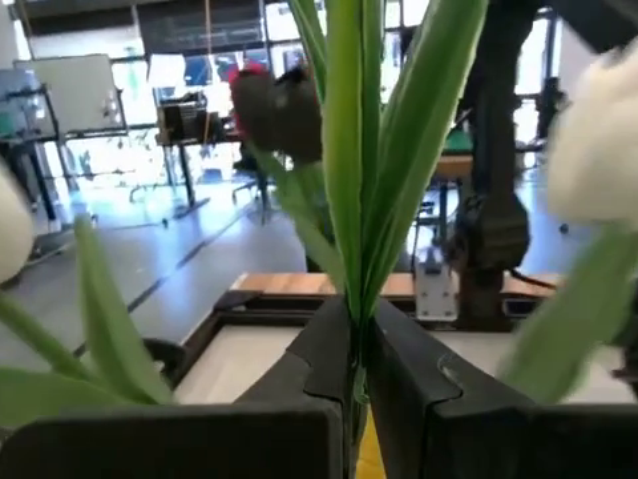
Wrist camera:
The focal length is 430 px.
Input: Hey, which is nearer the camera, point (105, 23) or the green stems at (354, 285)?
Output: the green stems at (354, 285)
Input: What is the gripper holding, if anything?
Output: A green leafy plant stem
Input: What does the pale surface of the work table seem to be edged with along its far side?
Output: Wood
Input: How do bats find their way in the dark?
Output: Many bats make high-pitched sounds and listen for the echoes.
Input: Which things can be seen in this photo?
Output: Green leaves, white flowers, gripper jaws, table, whiteboard, windows
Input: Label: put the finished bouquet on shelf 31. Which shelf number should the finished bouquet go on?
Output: The finished bouquet should go on shelf 31.
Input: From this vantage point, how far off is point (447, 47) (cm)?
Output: 8.6 cm
